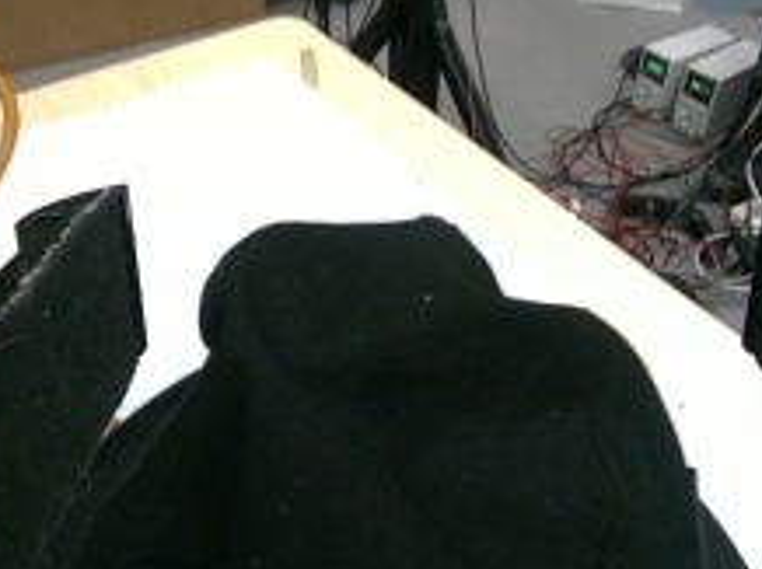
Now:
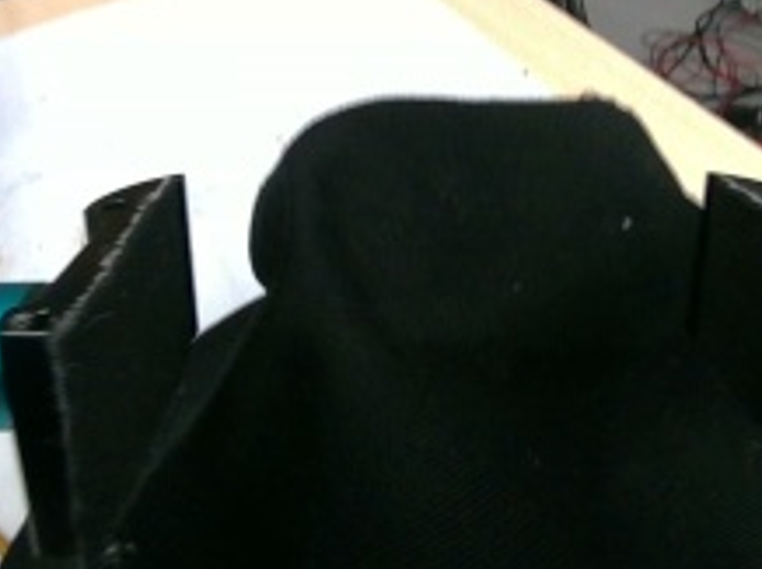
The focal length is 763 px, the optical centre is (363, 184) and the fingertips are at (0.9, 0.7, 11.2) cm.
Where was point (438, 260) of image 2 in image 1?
[314, 324]
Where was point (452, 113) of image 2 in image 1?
[327, 232]
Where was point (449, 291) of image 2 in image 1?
[320, 342]
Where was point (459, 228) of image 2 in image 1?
[329, 302]
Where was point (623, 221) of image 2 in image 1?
[428, 296]
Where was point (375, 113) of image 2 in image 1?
[280, 232]
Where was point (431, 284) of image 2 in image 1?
[309, 338]
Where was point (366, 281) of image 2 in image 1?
[271, 337]
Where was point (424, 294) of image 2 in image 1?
[305, 344]
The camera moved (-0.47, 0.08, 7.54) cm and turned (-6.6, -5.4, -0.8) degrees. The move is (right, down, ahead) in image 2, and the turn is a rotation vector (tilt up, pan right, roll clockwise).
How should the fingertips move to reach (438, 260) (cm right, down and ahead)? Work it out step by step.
Match in image 1: (314, 324)
Lens distortion: small
Without the rotation = (314, 324) rotated by (6.6, 5.4, 0.8) degrees = (385, 234)
Shift in x = 385 − 438 = -53 px
Pixels from centre = 385 − 363 = 22 px
Depth = (focal length × move right − pixels from centre × move ahead) ÷ shift = (763 × (-0.47) − 22 × 7.54) ÷ (-53) = (-358.61 − 165.88) ÷ (-53) = -524.49 ÷ (-53) = 9.9 cm
Right of the camera = (x − centre x) × depth ÷ focal length = (438 − 363) × 9.9 ÷ 763 = 1.0 cm
Down from the camera = (y − centre y) × depth ÷ focal length = (260 − 184) × 9.9 ÷ 763 = 1.0 cm
Offset = (right, down, depth) − fingertips = (1.0, 1.0, 9.9) − (0.9, 0.7, 11.2) = (0.1, 0.3, -1.3) cm
Between the fingers? yes
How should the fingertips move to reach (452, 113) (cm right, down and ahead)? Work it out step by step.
Match in image 1: (327, 232)
Lens distortion: small
Without the rotation = (327, 232) rotated by (6.6, 5.4, 0.8) degrees = (399, 144)
Shift in x = 399 − 452 = -53 px
Pixels from centre = 399 − 363 = 36 px
Depth = (focal length × move right − pixels from centre × move ahead) ÷ shift = (763 × (-0.47) − 36 × 7.54) ÷ (-53) = (-358.61 − 271.44) ÷ (-53) = -630.05 ÷ (-53) = 11.9 cm
Right of the camera = (x − centre x) × depth ÷ focal length = (452 − 363) × 11.9 ÷ 763 = 1.4 cm
Down from the camera = (y − centre y) × depth ÷ focal length = (113 − 184) × 11.9 ÷ 763 = -1.1 cm
Offset = (right, down, depth) − fingertips = (1.4, -1.1, 11.9) − (0.9, 0.7, 11.2) = (0.5, -1.8, 0.7) cm
Between the fingers? maybe
